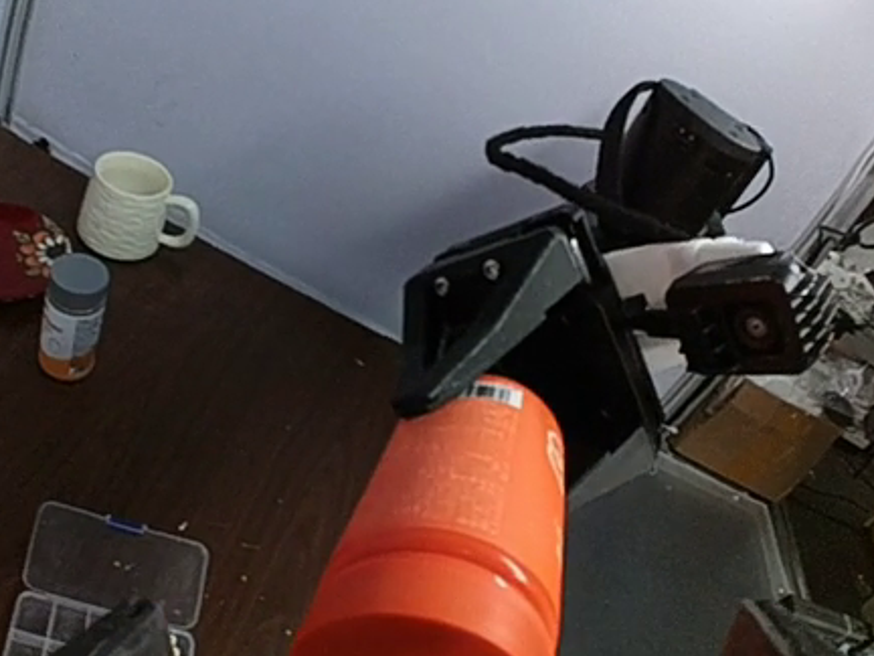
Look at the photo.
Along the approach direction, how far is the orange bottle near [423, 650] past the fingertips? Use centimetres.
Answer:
0.8 cm.
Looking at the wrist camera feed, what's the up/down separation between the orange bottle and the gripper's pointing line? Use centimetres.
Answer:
Down: 1.2 cm.
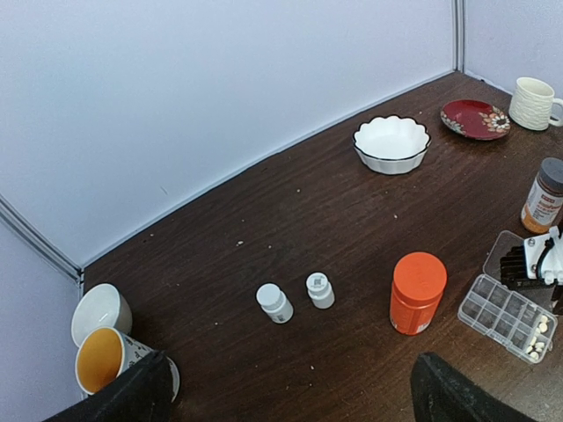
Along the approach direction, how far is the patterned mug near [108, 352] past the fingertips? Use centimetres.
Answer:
13.9 cm.
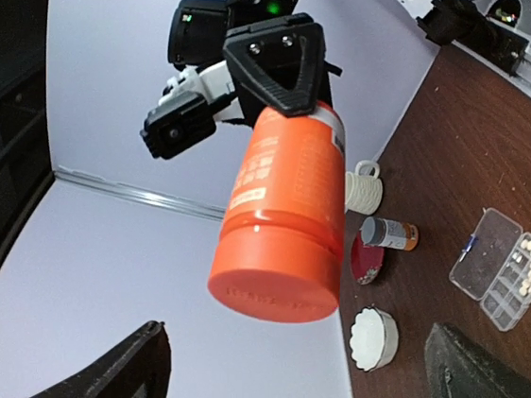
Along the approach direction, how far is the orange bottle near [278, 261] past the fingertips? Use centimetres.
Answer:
2.2 cm.
